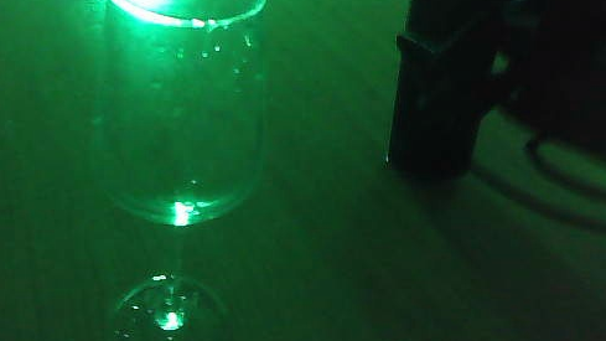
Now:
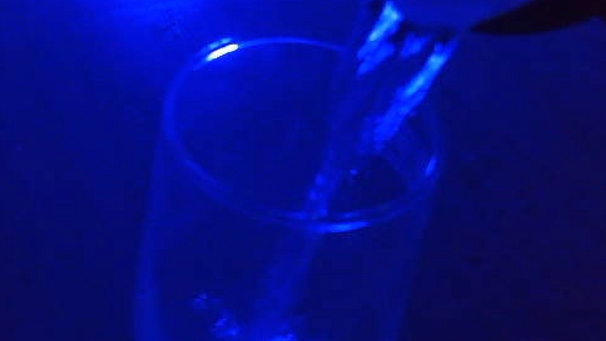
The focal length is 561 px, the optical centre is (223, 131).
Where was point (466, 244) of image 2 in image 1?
[371, 199]
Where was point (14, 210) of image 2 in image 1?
[4, 164]
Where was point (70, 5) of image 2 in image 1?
[58, 20]
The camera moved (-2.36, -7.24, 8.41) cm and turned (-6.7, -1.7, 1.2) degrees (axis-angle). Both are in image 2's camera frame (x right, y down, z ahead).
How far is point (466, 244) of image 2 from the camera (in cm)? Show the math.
Match in image 1: (371, 199)
Lens distortion: small
Without the rotation = (371, 199) rotated by (6.7, 1.7, -1.2) degrees = (389, 130)
Parallax in y = 130 − 244 = -114 px
Pixels from centre = 130 − 131 = -1 px
Depth = (focal length × move down − pixels from centre × move ahead) / parallax = (561 × (-7.24) − (-1) × 8.41) / (-114) = (-4061.64 − (-8.41)) / (-114) = -4053.23 / (-114) = 35.6 cm
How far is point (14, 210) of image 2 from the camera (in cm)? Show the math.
Match in image 1: (4, 164)
Lens distortion: small
Without the rotation = (4, 164) rotated by (6.7, 1.7, -1.2) degrees = (23, 103)
Parallax in y = 103 − 210 = -107 px
Pixels from centre = 103 − 131 = -28 px
Depth = (focal length × move down − pixels from centre × move ahead) / parallax = (561 × (-7.24) − (-28) × 8.41) / (-107) = (-4061.64 − (-235.48)) / (-107) = -3826.16 / (-107) = 35.8 cm
